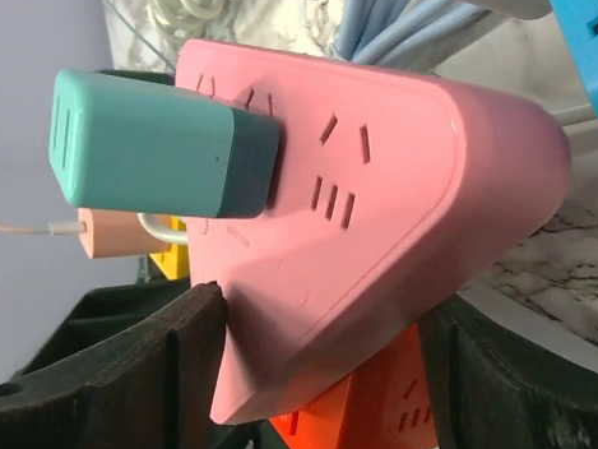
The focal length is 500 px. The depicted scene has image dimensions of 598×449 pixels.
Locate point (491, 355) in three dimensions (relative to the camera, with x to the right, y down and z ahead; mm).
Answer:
(35, 23, 87)

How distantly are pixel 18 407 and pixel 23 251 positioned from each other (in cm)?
76.6

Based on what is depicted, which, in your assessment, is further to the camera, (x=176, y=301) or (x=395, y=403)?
(x=395, y=403)

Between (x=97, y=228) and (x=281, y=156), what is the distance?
192mm

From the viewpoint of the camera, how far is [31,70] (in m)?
0.775

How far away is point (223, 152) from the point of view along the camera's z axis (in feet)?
0.353

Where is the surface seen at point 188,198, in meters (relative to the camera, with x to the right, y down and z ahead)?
(-0.023, -0.005, 0.107)

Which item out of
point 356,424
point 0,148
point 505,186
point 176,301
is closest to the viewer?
point 505,186

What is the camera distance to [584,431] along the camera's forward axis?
0.163ft

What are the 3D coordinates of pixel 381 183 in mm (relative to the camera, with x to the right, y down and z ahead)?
(15, -7, 87)

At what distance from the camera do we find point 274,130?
11.5 cm

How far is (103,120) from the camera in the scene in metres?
0.097

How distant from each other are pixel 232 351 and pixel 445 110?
98 mm

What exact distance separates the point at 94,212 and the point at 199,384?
0.177m

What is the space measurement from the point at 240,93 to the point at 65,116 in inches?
1.84

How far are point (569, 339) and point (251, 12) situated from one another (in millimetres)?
306

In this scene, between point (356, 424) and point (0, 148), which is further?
point (0, 148)

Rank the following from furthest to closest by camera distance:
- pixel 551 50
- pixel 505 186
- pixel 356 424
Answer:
pixel 551 50, pixel 356 424, pixel 505 186

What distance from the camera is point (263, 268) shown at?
12.7 cm

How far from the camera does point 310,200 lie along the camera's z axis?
107mm

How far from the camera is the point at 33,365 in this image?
22.7 centimetres

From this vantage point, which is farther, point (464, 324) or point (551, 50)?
point (551, 50)

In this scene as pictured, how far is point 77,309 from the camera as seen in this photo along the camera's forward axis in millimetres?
263
